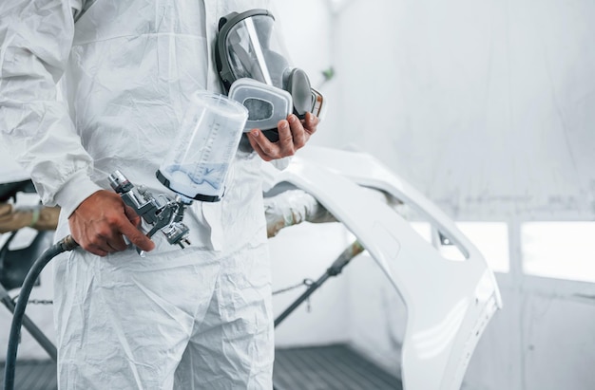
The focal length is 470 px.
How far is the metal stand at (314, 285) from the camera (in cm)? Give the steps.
Endpoints: (274, 327), (361, 243)
Actual size ≈ 41.5 cm
Size in pixels = sqrt((361 - 274)^2 + (327 - 243)^2) = 121 px
Distance = focal length * actual size / size in pixels = 470 * 41.5 / 121 = 161.2 cm
